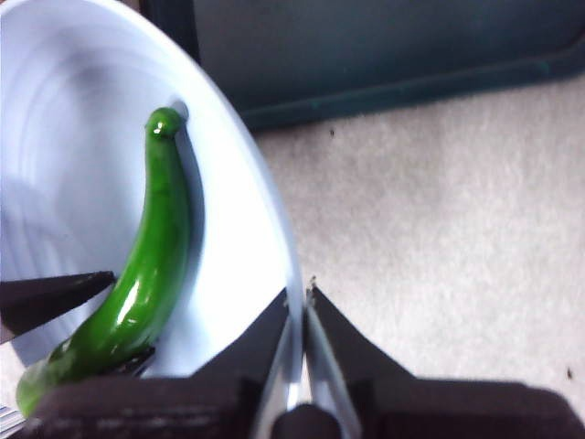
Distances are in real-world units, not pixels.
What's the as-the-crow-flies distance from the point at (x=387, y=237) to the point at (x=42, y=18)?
~7.1 inches
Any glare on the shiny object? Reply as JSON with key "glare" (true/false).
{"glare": true}
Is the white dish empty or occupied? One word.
Occupied
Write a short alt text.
A shiny green pepper-like object lies in a white dish by a dark gripper, with a dark tray nearby.
